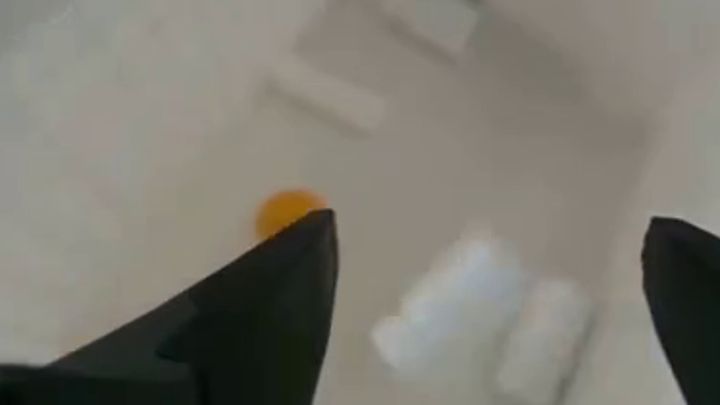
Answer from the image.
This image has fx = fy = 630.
In the wrist-mounted camera's picture, how far above or below the tool's aim does the white bottle at (484,317) appear? Answer in a sentence. -> The end-effector-frame vertical offset from the gripper line to the white bottle at (484,317) comes out to 190 mm down.
Depth estimate for the white bottle at (484,317), please. Answer in a sentence. -> By my estimate, the white bottle at (484,317) is 394 mm from the camera.
